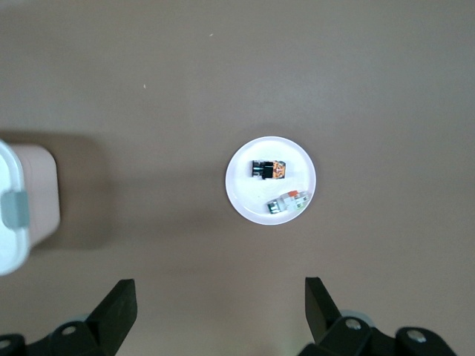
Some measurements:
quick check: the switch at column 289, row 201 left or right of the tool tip right
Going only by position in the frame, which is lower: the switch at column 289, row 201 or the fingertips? the fingertips
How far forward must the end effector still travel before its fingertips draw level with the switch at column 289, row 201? 0.417 m
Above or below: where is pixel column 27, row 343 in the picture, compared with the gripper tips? below
